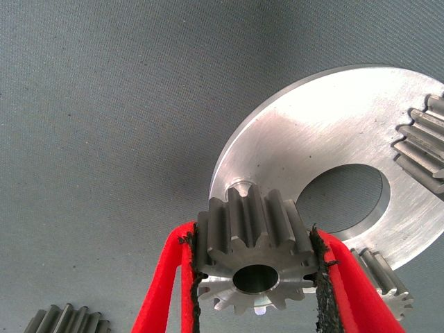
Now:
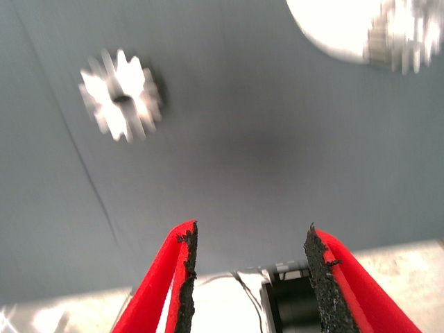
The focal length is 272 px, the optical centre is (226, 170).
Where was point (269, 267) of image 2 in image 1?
out of view
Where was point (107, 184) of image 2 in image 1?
out of view
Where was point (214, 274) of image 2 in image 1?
out of view
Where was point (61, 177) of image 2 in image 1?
out of view
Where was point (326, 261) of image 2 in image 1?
on the gripper
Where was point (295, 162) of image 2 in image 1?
out of view
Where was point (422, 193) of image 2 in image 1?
out of view
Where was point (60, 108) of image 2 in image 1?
out of view
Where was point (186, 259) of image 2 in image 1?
on the gripper
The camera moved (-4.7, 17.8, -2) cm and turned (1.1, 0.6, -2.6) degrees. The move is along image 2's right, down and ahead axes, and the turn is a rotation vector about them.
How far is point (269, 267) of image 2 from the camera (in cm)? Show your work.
Match in image 1: out of view, so can't triangulate
Depth by eye: about 30.8 cm
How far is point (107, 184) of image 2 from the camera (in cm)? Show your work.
Match in image 1: out of view, so can't triangulate
Depth by eye: about 23.9 cm
